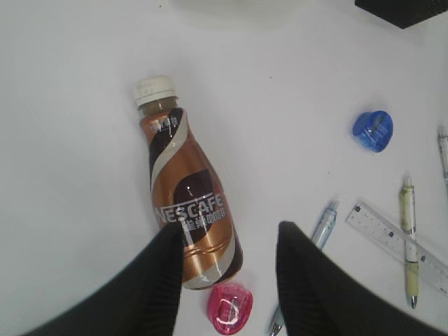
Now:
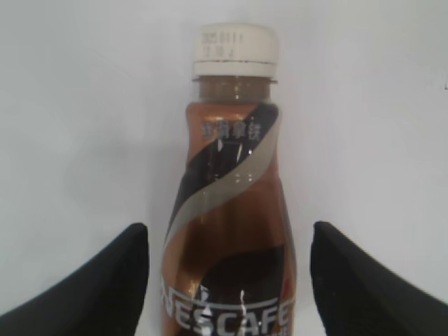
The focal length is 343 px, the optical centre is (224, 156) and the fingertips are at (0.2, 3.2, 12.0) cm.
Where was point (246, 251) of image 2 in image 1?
[189, 175]
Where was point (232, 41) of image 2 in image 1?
[149, 85]
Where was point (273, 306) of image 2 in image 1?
[211, 196]
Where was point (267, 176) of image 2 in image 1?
[188, 139]
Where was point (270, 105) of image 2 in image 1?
[178, 108]
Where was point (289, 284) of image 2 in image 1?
[217, 186]
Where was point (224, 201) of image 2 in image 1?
[171, 157]
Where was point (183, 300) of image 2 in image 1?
[168, 209]
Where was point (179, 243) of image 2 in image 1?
[158, 184]
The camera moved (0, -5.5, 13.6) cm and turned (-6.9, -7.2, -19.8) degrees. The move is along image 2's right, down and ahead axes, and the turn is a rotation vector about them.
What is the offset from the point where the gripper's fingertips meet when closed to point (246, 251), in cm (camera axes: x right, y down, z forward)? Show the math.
Same point in image 1: (189, 175)
Lens distortion: small
With the camera's turn undone = (189, 175) rotated by (6.9, 7.2, 19.8) degrees = (234, 129)
Disparity in y = 129 − 251 = -122 px
Pixels from centre = 129 − 156 = -27 px
Depth = (focal length × move down − pixels from centre × move ahead) / disparity = (343 × (-5.5) − (-27) × 13.6) / (-122) = (-1886.5 − (-367.2)) / (-122) = -1519.3 / (-122) = 12.5 cm
Right of the camera = (x − centre x) × depth / focal length = (246 − 224) × 12.5 / 343 = 0.8 cm
Down from the camera = (y − centre y) × depth / focal length = (251 − 156) × 12.5 / 343 = 3.5 cm
Offset = (right, down, depth) − fingertips = (0.8, 3.5, 12.5) − (0.2, 3.2, 12.0) = (0.6, 0.3, 0.5) cm
Would closing now pinch that exact spot? yes
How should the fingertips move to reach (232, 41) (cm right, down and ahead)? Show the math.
Same point in image 1: (149, 85)
Lens distortion: small, but there's too little parallax to triangulate reliably
Depth ≈ 12.0 cm
Right of the camera = (x − centre x) × depth / focal length = (232 − 224) × 12.0 / 343 = 0.3 cm
Down from the camera = (y − centre y) × depth / focal length = (41 − 156) × 12.0 / 343 = -4.0 cm
Offset = (right, down, depth) − fingertips = (0.3, -4.0, 12.0) − (0.2, 3.2, 12.0) = (0.1, -7.2, 0.0) cm
Would closing now pinch that exact spot? no
